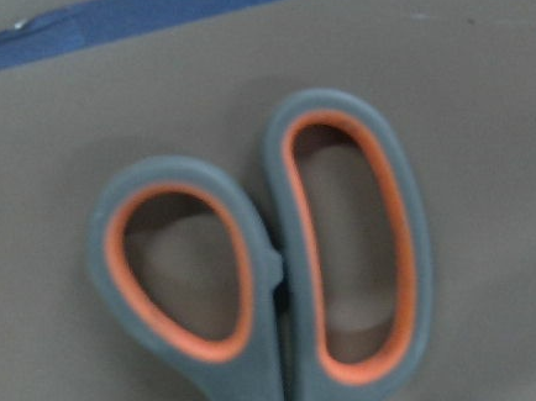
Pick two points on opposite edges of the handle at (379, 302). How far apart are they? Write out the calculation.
Actual size ≈ 3.5 cm
Edge pixels: (292, 311), (432, 297)
Size in pixels = √((432 − 292)² + (311 − 297)²) = 141 px
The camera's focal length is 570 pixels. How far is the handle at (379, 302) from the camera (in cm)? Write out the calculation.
Depth = focal length × actual size ÷ size in pixels = 570 × 3.5 ÷ 141 = 14.1 cm
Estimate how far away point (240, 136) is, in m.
0.137
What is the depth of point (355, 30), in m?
0.135
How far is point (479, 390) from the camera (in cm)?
14.8
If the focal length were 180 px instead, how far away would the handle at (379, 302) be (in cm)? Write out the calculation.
Depth = focal length × actual size ÷ size in pixels = 180 × 3.5 ÷ 141 = 4.5 cm
